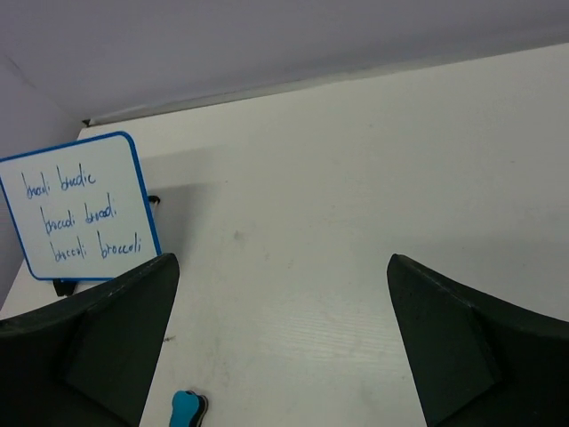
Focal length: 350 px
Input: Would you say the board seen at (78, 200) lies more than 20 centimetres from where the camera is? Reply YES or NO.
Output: YES.
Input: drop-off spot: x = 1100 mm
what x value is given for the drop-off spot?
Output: the drop-off spot is at x = 1100 mm.
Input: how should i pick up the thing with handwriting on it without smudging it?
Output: pinch it by the edge
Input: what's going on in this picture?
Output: a black gripper is over a mostly empty white table, with a small blue-edged whiteboard with handwriting on the left and a blue and black object near the bottom.
